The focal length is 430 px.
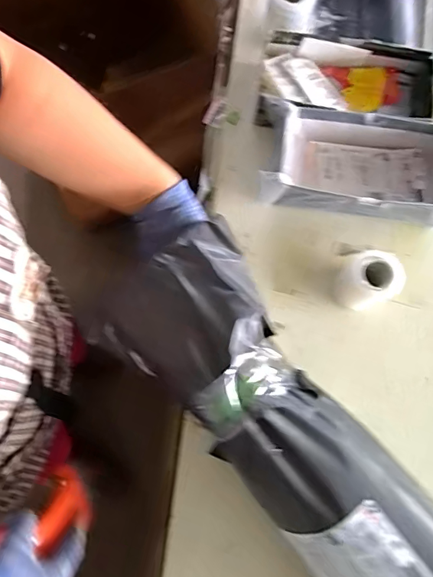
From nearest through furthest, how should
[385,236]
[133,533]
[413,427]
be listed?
1. [413,427]
2. [385,236]
3. [133,533]

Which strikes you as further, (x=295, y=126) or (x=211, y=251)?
(x=295, y=126)

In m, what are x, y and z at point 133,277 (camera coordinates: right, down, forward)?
(-0.079, -0.010, 0.396)

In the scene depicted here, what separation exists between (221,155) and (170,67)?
1.642ft

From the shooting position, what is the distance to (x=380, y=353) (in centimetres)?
52.9

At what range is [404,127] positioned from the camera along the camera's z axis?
1.790ft

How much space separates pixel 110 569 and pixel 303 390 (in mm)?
1264

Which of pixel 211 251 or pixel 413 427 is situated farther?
pixel 413 427

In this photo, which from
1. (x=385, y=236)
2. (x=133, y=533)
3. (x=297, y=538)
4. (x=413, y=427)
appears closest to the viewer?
(x=297, y=538)

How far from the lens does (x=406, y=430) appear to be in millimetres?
506

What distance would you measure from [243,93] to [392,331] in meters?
0.364

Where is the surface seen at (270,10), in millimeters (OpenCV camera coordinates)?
(70, -377, 586)

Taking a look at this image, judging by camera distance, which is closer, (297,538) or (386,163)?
(297,538)

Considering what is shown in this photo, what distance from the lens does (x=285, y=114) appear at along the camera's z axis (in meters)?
0.528

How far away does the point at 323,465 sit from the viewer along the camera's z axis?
0.357 metres

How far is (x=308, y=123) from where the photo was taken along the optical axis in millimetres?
545

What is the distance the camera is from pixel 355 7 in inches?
24.17

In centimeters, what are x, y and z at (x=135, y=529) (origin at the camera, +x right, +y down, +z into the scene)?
(-22.4, 65.2, 115.1)

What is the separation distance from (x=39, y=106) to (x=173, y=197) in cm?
14.7

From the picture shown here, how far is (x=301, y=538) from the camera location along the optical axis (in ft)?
1.229

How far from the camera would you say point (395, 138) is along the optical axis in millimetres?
559

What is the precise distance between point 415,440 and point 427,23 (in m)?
0.554

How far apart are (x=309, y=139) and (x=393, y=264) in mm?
198
